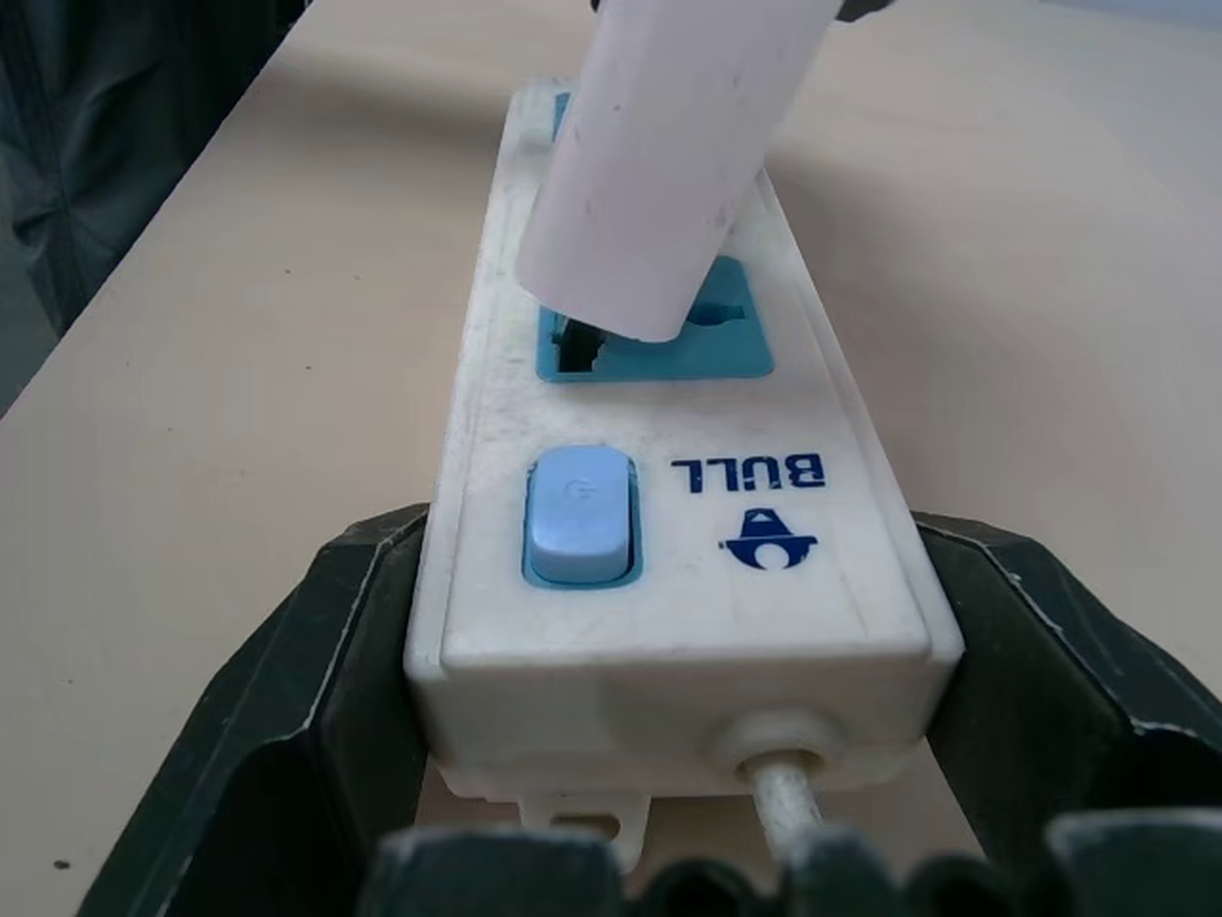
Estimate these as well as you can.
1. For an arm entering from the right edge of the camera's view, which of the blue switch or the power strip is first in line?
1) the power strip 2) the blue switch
1
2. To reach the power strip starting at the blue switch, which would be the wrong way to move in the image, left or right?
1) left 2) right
1
